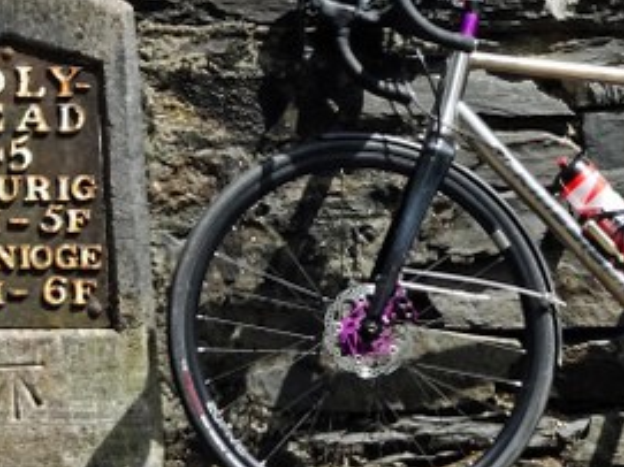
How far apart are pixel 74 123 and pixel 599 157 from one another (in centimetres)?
143

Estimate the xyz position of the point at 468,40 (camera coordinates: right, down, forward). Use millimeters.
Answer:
(411, -508, 6110)

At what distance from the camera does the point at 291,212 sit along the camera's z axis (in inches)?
255

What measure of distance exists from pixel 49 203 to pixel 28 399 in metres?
0.53

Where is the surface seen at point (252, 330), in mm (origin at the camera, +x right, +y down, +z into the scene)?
(-166, 269, 6514)

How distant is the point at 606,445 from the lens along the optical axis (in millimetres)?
6449

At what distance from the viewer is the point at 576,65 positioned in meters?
6.21

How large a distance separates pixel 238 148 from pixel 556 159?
0.88 m

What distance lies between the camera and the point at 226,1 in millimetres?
6442

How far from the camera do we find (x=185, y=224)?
21.4ft

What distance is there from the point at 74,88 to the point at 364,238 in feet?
2.94

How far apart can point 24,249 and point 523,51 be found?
1465mm

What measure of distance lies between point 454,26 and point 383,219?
0.59 metres

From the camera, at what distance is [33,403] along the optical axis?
630cm

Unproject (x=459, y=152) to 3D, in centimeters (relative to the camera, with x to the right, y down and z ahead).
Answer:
(41, -22, 642)

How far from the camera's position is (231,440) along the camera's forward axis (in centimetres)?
621

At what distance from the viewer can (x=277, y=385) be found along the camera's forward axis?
6519mm

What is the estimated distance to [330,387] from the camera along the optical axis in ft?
21.3
